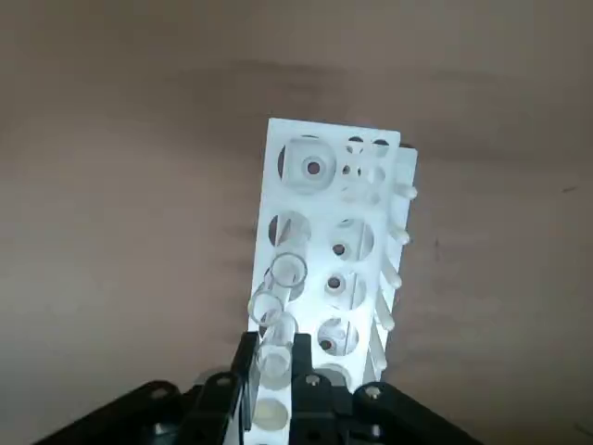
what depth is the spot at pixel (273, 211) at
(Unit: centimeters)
Approx. 19.6 cm
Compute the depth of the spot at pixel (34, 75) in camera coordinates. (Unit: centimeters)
Approx. 28.6 cm
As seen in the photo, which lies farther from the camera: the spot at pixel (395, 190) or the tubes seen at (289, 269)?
The spot at pixel (395, 190)
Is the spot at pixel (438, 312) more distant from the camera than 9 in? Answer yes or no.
Yes
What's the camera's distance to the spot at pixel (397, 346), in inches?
Approx. 11.7 in
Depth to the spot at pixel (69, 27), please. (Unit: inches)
Approx. 10.9 in
